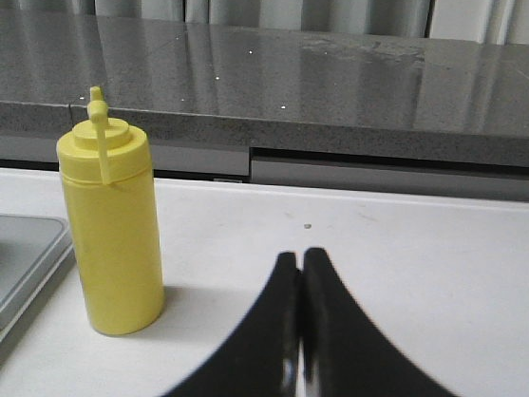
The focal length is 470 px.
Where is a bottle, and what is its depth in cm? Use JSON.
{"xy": [104, 152], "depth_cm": 31.4}
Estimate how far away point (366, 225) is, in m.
0.548
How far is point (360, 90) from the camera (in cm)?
71.2
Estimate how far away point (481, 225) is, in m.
0.562
